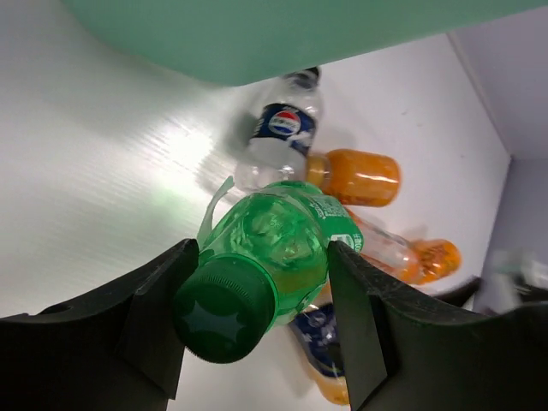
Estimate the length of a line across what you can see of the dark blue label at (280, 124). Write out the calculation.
Physical size ≈ 5.1 cm
Edge pixels: (261, 117), (312, 136)
Apparent size = √((312 − 261)² + (136 − 117)²) = 54 px
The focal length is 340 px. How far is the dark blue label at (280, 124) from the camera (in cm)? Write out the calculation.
Distance from the camera = focal length × physical size / apparent size = 340 × 5.1 / 54 = 32.1 cm
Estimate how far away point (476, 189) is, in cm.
70.3
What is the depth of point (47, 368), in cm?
5.6
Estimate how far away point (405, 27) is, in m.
0.179
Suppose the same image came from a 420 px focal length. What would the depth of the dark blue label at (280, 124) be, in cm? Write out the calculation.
Distance from the camera = focal length × physical size / apparent size = 420 × 5.1 / 54 = 39.7 cm
